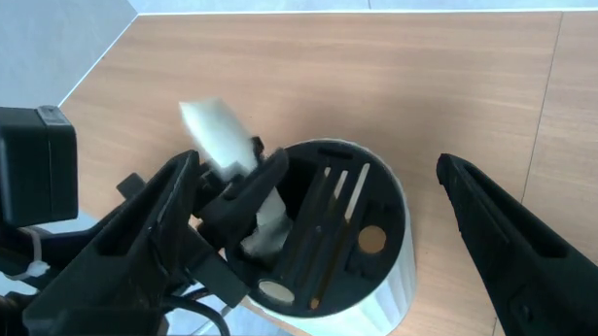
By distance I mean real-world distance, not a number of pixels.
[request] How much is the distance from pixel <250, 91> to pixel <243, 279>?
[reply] about 51.4 cm
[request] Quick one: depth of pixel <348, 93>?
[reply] about 58.5 cm
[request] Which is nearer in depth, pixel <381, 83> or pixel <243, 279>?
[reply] pixel <243, 279>
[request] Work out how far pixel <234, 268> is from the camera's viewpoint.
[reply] about 25.2 cm
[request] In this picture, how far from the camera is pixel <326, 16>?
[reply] about 67.3 cm
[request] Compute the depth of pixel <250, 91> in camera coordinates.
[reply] about 68.8 cm
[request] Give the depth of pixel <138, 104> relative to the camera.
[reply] about 82.7 cm
